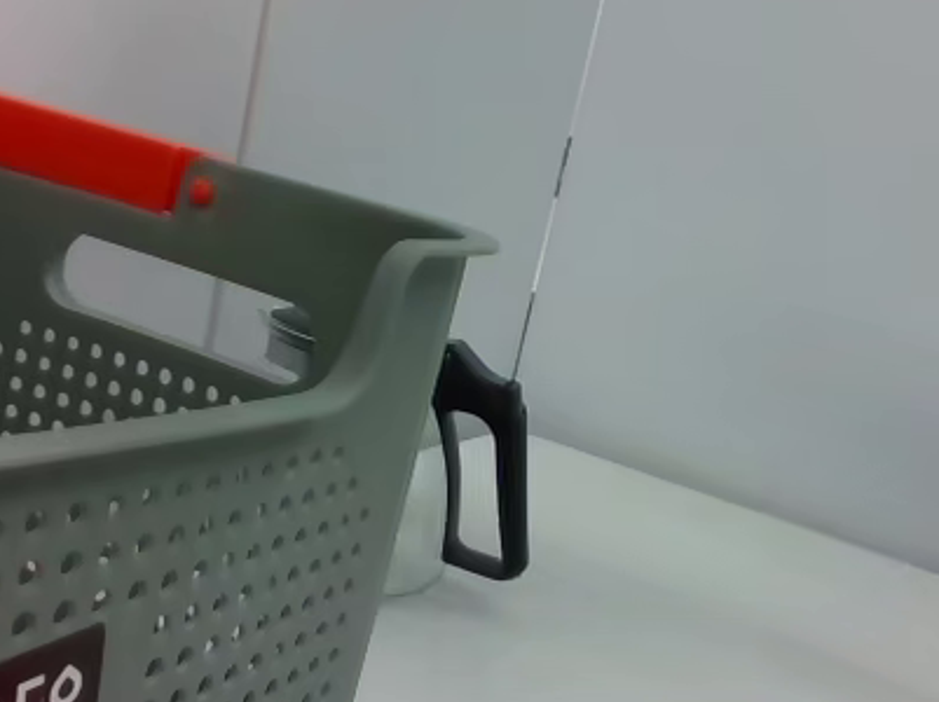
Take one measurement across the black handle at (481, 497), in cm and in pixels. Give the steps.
Real size ≈ 10.2 cm
Edges: (478, 358), (483, 576)
Apparent size = √((483 - 478)² + (576 - 358)²) = 218 px
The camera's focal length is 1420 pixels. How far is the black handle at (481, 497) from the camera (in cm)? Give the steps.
Depth = focal length × real size / apparent size = 1420 × 10.2 / 218 = 66.4 cm
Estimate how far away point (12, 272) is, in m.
0.50
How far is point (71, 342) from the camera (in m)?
0.49
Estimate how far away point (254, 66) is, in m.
0.66
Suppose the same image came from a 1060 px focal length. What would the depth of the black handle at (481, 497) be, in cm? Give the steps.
Depth = focal length × real size / apparent size = 1060 × 10.2 / 218 = 49.6 cm
